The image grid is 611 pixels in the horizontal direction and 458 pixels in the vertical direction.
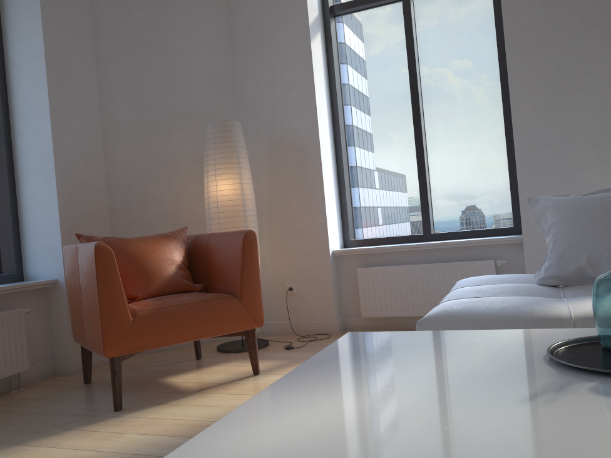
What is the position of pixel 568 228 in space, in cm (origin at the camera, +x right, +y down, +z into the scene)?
(113, 0, 240)

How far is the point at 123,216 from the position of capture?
3897 mm

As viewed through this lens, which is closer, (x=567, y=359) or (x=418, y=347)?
(x=567, y=359)

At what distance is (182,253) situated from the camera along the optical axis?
3.23 m

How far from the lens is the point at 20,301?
10.9 feet

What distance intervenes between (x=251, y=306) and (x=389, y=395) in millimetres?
2028

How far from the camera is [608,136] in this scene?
132 inches

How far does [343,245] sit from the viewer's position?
4320 millimetres

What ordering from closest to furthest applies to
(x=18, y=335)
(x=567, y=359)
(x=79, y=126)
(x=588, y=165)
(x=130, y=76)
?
(x=567, y=359) < (x=18, y=335) < (x=588, y=165) < (x=79, y=126) < (x=130, y=76)

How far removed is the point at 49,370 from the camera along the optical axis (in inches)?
135

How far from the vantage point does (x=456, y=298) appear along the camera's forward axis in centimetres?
233

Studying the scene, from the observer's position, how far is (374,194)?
4.36m

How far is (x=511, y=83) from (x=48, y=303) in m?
3.25

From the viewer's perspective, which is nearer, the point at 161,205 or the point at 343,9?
the point at 161,205

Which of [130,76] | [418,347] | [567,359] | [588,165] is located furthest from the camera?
[130,76]

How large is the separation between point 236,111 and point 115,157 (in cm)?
97

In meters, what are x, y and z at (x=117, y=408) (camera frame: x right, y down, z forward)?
(-0.87, 0.83, 2.57)

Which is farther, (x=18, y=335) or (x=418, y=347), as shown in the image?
(x=18, y=335)

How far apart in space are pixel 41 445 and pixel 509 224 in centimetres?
322

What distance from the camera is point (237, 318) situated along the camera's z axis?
2.93m

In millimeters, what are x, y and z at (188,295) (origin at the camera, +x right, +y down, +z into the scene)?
(-625, 351, 2949)

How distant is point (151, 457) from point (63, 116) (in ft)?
7.90

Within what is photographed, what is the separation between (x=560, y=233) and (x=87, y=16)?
3.32m
